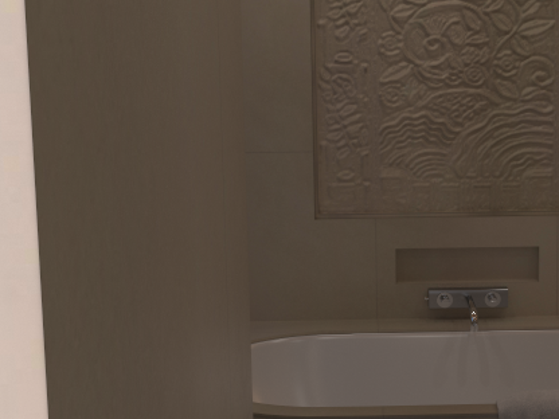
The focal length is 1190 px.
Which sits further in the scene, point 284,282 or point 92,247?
point 284,282

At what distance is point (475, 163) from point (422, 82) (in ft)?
1.11

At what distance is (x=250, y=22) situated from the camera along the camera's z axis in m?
4.09

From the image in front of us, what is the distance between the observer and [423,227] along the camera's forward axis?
4153 millimetres

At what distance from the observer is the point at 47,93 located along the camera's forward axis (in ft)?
1.57

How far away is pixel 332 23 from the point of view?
4.09 m

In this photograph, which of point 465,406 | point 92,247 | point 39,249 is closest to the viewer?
point 39,249

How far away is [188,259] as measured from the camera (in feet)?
2.78

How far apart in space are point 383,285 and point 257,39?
96 cm

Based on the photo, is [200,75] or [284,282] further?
[284,282]

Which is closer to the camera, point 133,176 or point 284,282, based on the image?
point 133,176

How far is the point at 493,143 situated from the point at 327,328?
2.85 ft

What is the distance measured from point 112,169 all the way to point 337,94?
140 inches

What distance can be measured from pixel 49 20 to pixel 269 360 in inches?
141

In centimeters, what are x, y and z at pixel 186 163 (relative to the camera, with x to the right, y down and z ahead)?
(-6, -3, 84)

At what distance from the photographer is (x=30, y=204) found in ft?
1.51

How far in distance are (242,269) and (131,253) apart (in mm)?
578

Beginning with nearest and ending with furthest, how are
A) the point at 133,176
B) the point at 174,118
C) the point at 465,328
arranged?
the point at 133,176 → the point at 174,118 → the point at 465,328

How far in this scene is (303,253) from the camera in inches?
165

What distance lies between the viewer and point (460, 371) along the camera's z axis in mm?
4010

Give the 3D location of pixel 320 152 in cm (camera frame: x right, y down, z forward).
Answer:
(14, -20, 416)

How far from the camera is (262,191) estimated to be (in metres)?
4.17

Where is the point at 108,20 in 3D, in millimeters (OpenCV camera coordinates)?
(-82, -92, 591)
